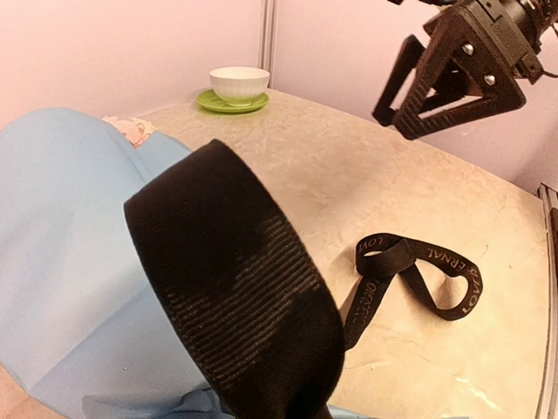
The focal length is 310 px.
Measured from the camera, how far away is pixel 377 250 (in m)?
0.269

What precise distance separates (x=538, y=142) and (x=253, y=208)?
65.6cm

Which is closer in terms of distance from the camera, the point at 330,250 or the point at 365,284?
the point at 365,284

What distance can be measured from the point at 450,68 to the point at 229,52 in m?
0.638

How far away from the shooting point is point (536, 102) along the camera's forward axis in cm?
41.8

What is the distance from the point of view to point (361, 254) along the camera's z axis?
0.263 meters

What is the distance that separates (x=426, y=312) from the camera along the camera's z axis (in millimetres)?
232

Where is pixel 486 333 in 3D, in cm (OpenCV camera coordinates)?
(18.1, 10.8, 21.2)

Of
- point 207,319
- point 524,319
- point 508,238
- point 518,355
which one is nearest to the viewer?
point 207,319

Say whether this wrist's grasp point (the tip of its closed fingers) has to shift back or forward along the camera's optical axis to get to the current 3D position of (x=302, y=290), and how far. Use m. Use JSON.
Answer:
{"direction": "back", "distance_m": 0.036}

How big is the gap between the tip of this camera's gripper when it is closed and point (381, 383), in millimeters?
132

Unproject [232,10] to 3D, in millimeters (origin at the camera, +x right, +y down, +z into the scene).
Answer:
(-112, -471, 619)

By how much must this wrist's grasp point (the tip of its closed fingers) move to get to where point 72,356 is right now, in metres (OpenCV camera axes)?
(-0.093, 0.014, 0.010)

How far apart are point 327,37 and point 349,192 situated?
1.569 ft

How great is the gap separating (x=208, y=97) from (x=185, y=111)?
0.060 m

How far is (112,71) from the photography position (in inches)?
18.78

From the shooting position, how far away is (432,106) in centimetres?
17.3

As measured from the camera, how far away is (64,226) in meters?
0.132

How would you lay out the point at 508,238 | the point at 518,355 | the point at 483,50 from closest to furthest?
1. the point at 483,50
2. the point at 518,355
3. the point at 508,238

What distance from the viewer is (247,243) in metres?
0.059

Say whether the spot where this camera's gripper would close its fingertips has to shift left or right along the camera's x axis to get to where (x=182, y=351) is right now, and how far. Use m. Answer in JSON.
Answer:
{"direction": "left", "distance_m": 0.042}

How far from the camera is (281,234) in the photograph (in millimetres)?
60

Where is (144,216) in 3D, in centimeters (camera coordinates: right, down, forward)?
(-2.8, 0.1, 6.1)

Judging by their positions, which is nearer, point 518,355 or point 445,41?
point 445,41

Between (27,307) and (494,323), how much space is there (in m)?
0.342

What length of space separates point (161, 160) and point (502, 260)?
0.378 m
